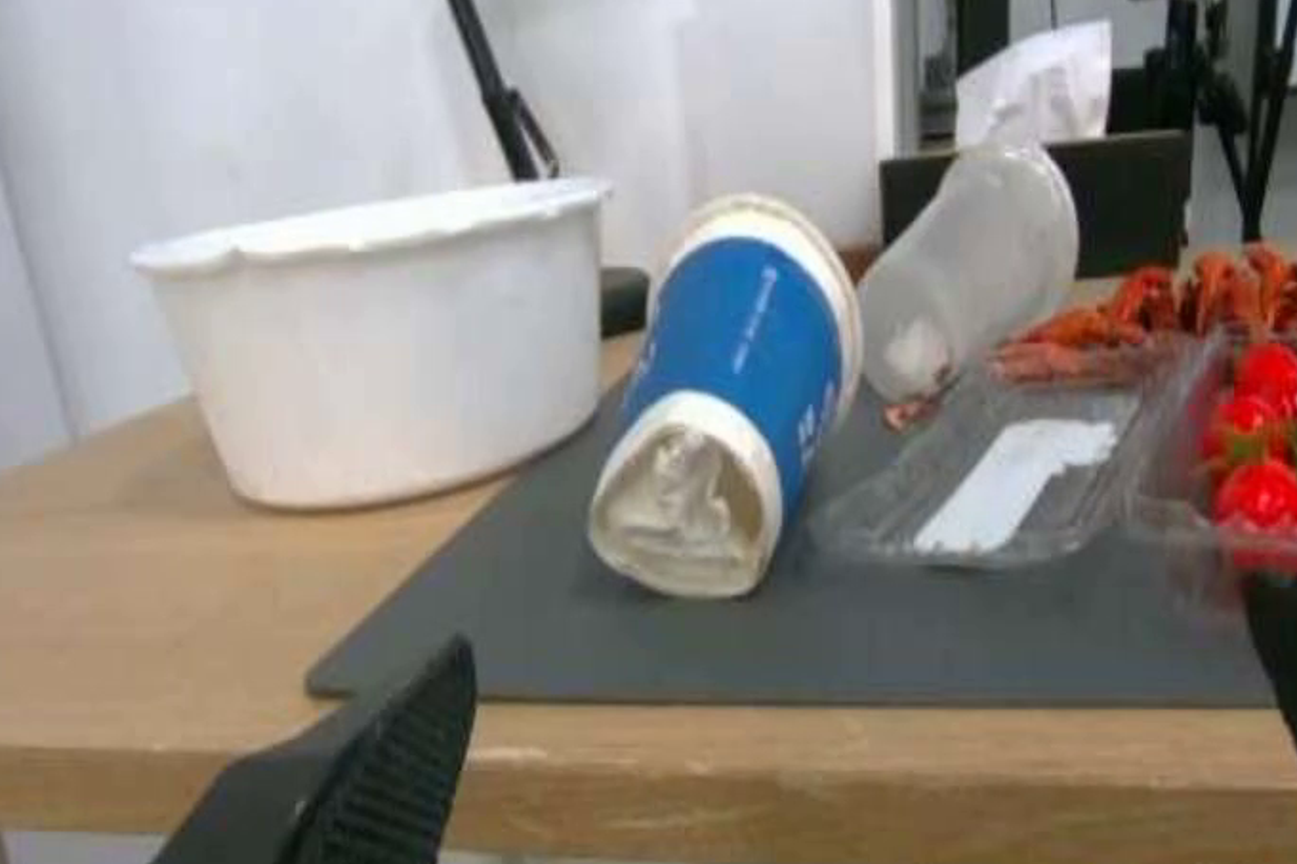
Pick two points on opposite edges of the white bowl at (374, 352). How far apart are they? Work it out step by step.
True span ≈ 18.7 cm
Edges: (193, 383), (598, 316)
Span in pixels = √((598 - 193)² + (383 - 316)²) = 411 px
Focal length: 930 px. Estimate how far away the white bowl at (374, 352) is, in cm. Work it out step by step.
Distance from the camera = focal length · true span / span in pixels = 930 · 18.7 / 411 = 42.3 cm
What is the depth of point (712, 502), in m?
0.300
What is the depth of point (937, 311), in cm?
46.1
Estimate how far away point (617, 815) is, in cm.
24.5
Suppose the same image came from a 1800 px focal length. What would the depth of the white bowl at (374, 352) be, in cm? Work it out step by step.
Distance from the camera = focal length · true span / span in pixels = 1800 · 18.7 / 411 = 81.9 cm
